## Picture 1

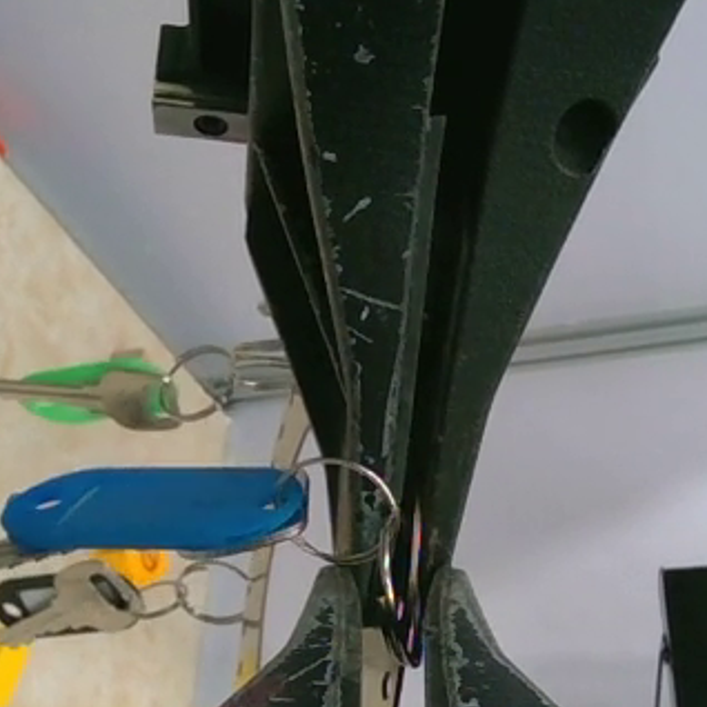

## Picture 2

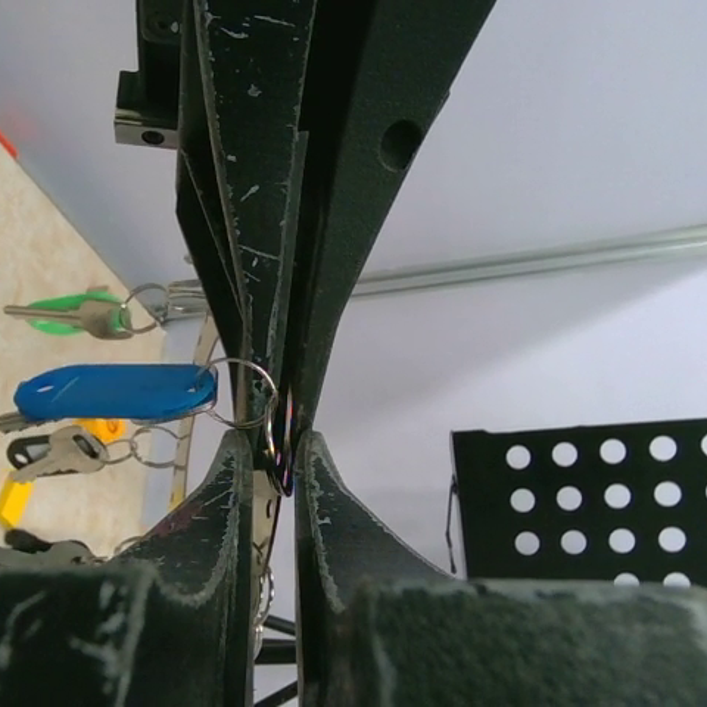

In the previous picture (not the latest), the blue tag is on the left.
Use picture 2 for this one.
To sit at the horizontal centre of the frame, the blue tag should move right.
